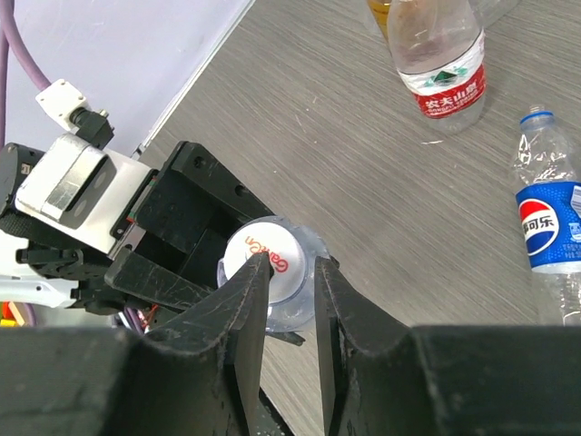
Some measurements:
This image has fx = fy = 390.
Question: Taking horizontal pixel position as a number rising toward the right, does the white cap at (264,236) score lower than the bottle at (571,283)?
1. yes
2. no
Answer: 1.

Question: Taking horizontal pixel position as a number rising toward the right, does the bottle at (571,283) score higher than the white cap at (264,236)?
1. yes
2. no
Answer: 1.

